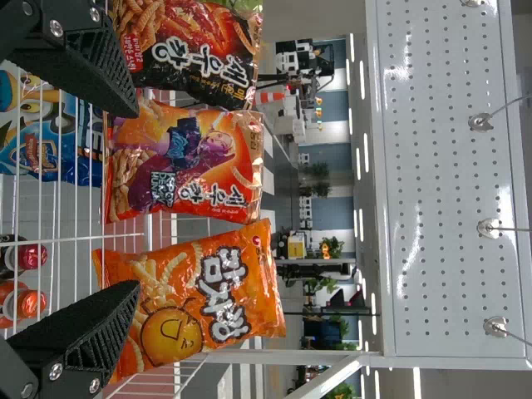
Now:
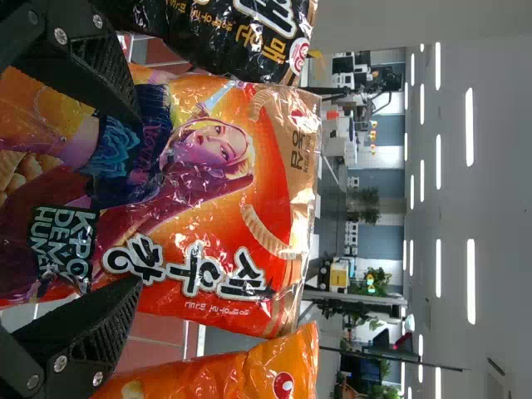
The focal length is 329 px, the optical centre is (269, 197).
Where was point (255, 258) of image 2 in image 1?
[238, 188]
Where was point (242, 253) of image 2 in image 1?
[233, 187]
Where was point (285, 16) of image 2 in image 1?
[243, 77]
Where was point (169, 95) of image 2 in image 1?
[198, 121]
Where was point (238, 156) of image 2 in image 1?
[228, 146]
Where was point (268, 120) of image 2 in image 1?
[239, 129]
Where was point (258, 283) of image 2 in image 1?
[241, 199]
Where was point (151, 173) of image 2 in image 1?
[194, 155]
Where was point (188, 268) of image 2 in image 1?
[212, 193]
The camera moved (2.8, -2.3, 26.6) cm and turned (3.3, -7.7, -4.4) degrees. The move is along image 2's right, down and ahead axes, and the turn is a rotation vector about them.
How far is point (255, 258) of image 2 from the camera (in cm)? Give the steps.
Same point in image 1: (238, 188)
Lens distortion: small
Without the rotation = (238, 188) rotated by (-3.3, 7.7, 4.4) degrees = (282, 206)
Shift in y = 206 - 258 = -52 px
Pixels from centre = 206 - 197 = 9 px
Depth = (focal length * move down - pixels from centre * move ahead) / shift = (329 * (-2.3) - 9 * 26.6) / (-52) = (-756.7 - 239.4) / (-52) = -996.1 / (-52) = 19.2 cm
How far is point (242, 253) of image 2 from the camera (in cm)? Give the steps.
Same point in image 1: (233, 187)
Lens distortion: small
Without the rotation = (233, 187) rotated by (-3.3, 7.7, 4.4) degrees = (277, 205)
Shift in y = 205 - 253 = -48 px
Pixels from centre = 205 - 197 = 8 px
Depth = (focal length * move down - pixels from centre * move ahead) / shift = (329 * (-2.3) - 8 * 26.6) / (-48) = (-756.7 - 212.8) / (-48) = -969.5 / (-48) = 20.2 cm
